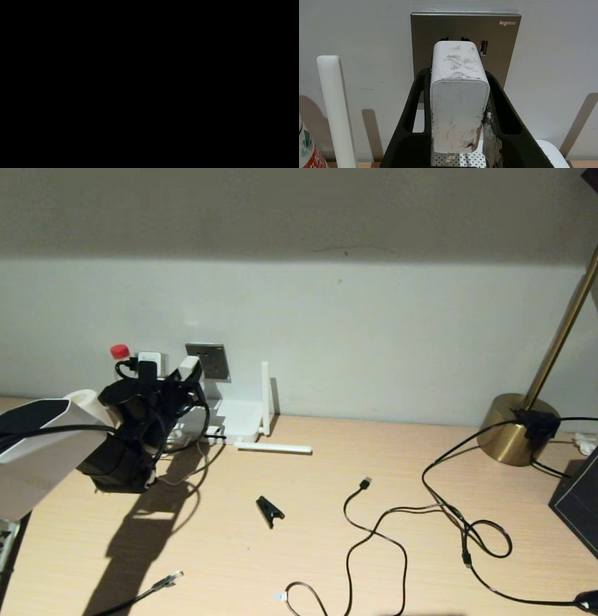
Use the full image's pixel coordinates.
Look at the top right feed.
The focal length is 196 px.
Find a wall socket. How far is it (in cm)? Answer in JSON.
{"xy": [464, 29], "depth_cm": 15.1}
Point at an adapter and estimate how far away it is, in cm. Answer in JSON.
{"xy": [459, 98], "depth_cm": 10.0}
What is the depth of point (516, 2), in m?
0.15
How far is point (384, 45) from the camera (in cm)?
16.9
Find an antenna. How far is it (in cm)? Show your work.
Position in the image: (335, 116)
Edges: (328, 121), (349, 117)
Apparent size = sqrt((349 - 328)^2 + (121 - 117)^2) = 21 px
True size: about 1.4 cm
Depth = focal length * true size / apparent size = 196 * 1.4 / 21 = 13.1 cm
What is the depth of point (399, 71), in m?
0.18
